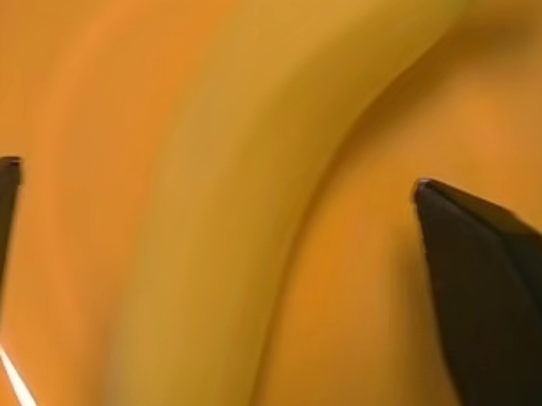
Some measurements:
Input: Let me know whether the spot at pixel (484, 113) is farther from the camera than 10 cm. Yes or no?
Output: yes
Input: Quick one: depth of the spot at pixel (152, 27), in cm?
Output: 16.1 cm
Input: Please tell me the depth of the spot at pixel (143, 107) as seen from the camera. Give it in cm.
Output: 16.6 cm
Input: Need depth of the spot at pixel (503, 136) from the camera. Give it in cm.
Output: 13.3 cm
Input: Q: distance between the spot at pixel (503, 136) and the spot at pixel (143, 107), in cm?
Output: 8.0 cm
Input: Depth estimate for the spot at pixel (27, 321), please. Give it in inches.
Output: 7.4 in
